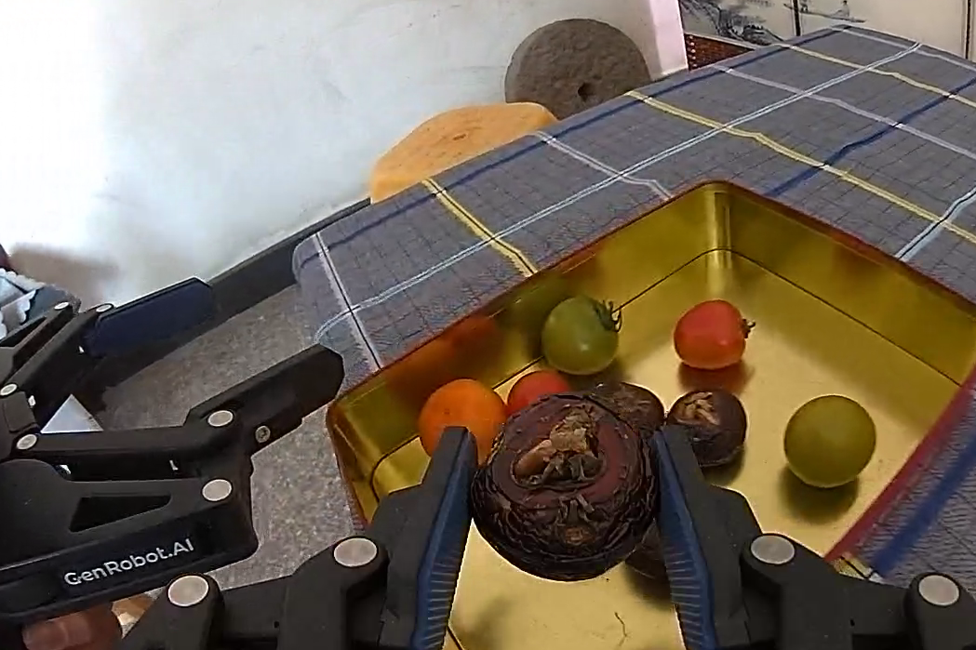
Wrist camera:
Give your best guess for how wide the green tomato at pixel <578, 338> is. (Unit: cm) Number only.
3.6
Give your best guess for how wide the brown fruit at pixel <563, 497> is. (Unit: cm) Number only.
3.3
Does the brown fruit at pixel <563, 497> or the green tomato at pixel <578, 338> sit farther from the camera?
green tomato
